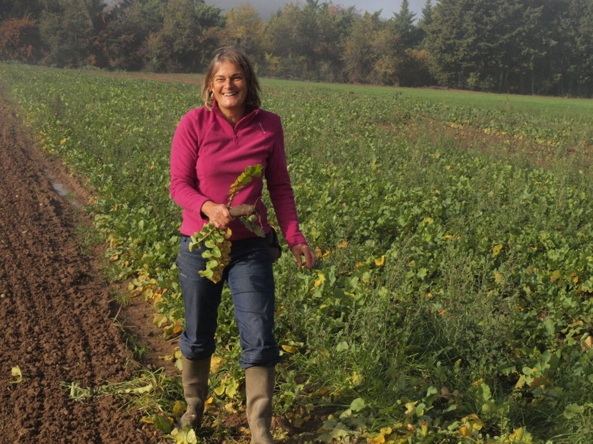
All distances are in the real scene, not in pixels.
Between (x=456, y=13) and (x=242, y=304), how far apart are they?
213ft

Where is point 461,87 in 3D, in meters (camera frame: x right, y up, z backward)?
(17.61, 14.34, -59.41)

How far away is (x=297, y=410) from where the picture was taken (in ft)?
10.7

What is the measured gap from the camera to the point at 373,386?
131 inches

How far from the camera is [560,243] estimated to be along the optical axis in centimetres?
588

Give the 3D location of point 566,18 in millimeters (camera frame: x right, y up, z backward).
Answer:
(31149, 23470, -64312)

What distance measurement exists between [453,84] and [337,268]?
59.2 metres

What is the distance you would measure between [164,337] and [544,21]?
72.3m

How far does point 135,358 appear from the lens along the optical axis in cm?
401

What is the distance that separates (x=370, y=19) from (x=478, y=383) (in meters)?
76.9

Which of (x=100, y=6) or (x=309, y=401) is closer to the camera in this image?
(x=309, y=401)

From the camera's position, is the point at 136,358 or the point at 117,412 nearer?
the point at 117,412

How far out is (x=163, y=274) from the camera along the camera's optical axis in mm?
4754

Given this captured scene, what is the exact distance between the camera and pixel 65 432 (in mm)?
3100

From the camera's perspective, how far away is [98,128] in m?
12.7

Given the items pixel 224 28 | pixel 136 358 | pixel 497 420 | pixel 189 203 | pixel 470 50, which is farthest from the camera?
pixel 224 28

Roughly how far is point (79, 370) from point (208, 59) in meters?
62.3

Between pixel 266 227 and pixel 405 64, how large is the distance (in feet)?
204

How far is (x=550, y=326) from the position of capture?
3.86m

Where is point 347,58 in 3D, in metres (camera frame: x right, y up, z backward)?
(6.19, 19.76, -67.38)

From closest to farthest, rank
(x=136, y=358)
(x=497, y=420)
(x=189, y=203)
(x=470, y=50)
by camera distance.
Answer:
(x=189, y=203)
(x=497, y=420)
(x=136, y=358)
(x=470, y=50)

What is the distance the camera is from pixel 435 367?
12.0 ft
